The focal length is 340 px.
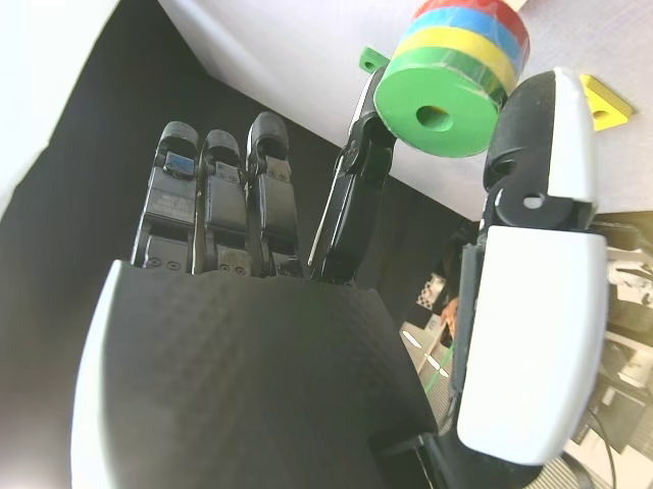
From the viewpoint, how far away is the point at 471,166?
0.47 metres

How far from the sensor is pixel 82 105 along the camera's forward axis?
506 millimetres

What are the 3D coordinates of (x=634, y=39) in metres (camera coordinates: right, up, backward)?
(0.167, 0.129, -0.182)

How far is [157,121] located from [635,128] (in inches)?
27.09

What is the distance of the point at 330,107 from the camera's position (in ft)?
1.76

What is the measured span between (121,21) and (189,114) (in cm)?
20.1

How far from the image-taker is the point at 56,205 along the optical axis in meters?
0.55

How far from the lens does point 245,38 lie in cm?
43.2

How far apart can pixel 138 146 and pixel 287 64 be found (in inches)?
13.32

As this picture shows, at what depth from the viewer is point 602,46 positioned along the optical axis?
196mm

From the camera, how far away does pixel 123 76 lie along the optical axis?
52.4 cm

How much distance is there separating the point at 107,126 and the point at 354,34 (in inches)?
18.21

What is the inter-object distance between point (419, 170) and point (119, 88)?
51.5 centimetres

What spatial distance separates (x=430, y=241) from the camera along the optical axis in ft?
3.49

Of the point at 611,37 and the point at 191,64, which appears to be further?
the point at 191,64

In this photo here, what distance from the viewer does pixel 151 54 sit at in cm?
52.9

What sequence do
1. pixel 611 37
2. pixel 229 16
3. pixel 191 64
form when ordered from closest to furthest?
pixel 611 37 < pixel 229 16 < pixel 191 64

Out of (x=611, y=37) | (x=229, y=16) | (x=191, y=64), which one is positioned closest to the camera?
(x=611, y=37)

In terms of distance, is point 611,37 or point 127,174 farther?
point 127,174

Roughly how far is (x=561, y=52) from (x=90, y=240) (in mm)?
725

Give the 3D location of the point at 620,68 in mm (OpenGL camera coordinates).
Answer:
(178, 126, -204)

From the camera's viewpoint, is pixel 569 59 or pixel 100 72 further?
pixel 100 72

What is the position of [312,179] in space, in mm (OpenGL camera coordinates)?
(-56, 205, -784)
